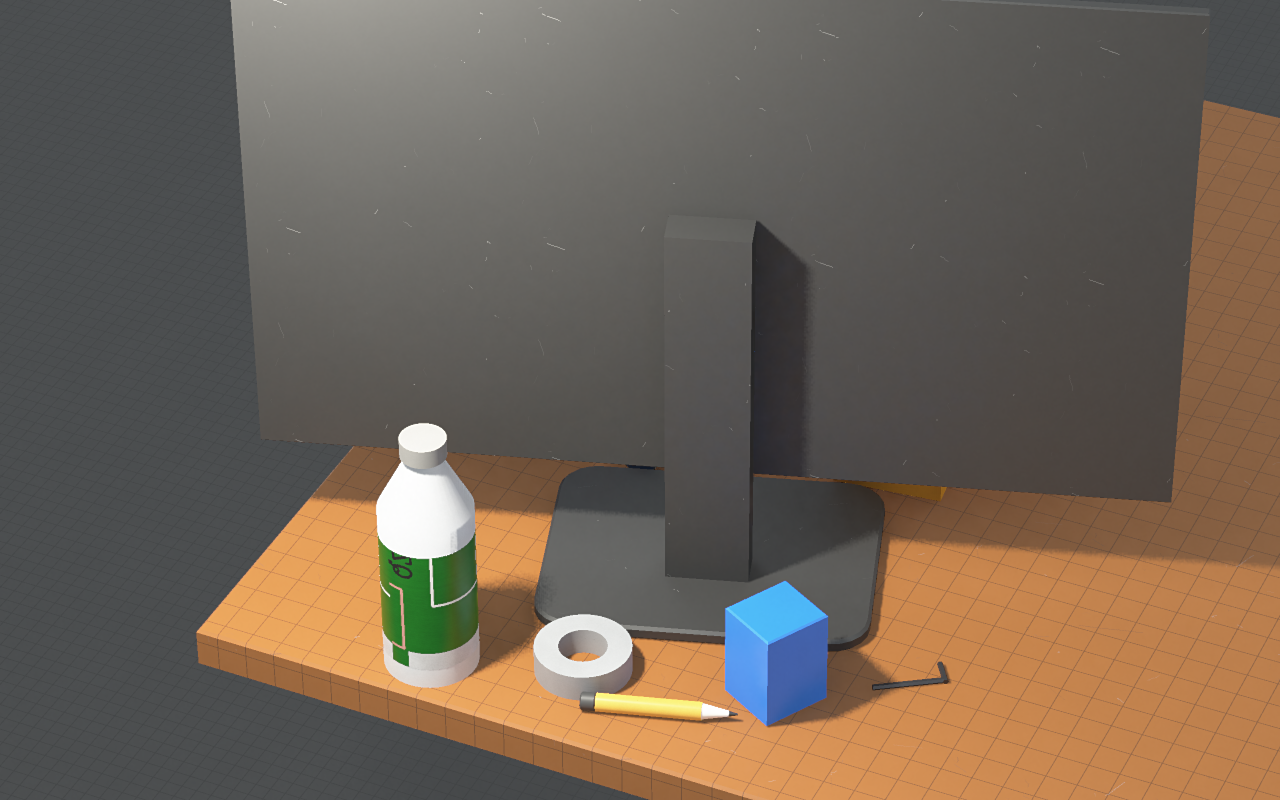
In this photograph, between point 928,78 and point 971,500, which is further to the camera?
point 971,500

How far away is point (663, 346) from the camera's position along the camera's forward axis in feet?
9.630

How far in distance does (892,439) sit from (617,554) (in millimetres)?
207

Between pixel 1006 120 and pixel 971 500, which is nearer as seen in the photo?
pixel 1006 120

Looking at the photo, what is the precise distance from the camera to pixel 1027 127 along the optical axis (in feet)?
9.198

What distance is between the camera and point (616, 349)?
9.649ft

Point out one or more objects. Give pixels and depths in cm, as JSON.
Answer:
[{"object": "block", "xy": [776, 653], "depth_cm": 287.5}]

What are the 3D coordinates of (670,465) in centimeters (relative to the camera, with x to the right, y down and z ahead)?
(2.0, 4.2, 295.8)

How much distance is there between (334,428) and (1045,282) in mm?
482

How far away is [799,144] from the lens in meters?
2.831

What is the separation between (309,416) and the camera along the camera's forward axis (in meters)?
3.004

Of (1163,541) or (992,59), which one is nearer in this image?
(992,59)

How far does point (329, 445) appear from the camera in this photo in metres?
4.316

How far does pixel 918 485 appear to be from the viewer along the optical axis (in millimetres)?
3089

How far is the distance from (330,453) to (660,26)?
1.568 meters

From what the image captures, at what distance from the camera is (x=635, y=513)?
10.063ft

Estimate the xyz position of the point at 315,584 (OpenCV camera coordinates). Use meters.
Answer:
(-0.214, 0.121, 3.024)

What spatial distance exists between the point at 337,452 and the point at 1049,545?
137.2 centimetres
